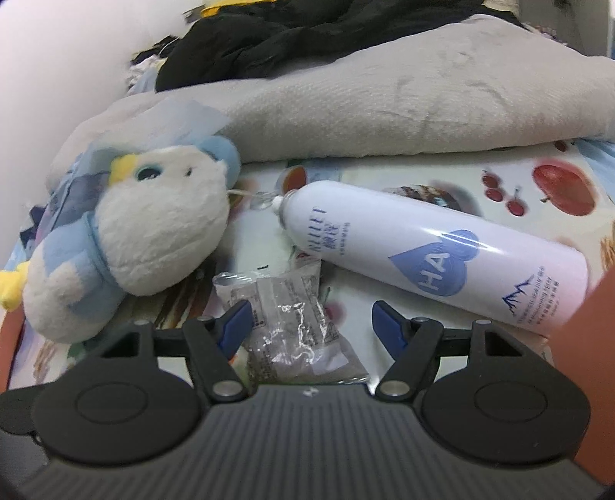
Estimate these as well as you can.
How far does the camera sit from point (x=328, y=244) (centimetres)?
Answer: About 18.5 centimetres.
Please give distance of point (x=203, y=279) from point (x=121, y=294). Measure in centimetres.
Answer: Approximately 7.5 centimetres.
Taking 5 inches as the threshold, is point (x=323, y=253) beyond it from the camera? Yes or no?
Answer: yes
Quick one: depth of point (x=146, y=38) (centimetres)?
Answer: Somewhere near 125.3 centimetres.
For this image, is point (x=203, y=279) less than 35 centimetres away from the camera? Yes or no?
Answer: yes
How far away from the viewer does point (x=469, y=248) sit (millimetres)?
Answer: It's roughly 140 millimetres from the lens.
